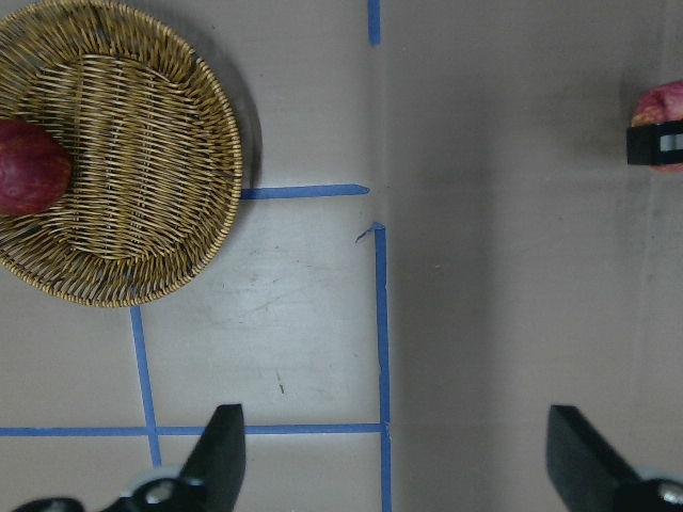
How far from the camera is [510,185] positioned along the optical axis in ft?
1.424

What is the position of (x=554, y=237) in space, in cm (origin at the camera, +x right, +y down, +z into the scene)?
(18.6, -1.6, 44.2)

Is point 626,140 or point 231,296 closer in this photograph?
point 626,140

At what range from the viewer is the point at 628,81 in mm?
412

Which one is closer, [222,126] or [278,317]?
[222,126]

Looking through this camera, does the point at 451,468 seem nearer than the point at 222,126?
No

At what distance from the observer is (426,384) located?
18.80 inches

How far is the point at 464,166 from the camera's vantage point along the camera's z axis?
43.2 centimetres

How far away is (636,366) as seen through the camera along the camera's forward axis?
46.6 cm

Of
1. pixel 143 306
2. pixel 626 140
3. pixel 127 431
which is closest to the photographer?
pixel 626 140

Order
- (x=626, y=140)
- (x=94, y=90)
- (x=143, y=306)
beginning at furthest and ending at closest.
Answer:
1. (x=143, y=306)
2. (x=94, y=90)
3. (x=626, y=140)

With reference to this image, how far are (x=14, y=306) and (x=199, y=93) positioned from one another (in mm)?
280

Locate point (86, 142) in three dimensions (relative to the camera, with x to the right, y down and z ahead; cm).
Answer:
(-22.8, -9.9, 43.3)

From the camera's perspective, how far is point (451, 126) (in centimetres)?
42.5

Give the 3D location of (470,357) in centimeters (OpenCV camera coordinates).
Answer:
(11.8, 9.8, 47.0)

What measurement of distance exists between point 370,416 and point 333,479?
0.081m

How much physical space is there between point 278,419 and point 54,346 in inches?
9.10

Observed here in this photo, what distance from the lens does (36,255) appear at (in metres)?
0.439

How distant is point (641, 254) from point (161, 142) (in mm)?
439

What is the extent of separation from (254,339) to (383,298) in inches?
5.14

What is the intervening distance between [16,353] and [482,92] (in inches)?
19.97

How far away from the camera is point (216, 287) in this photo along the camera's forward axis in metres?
0.465

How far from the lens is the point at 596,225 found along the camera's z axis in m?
0.439
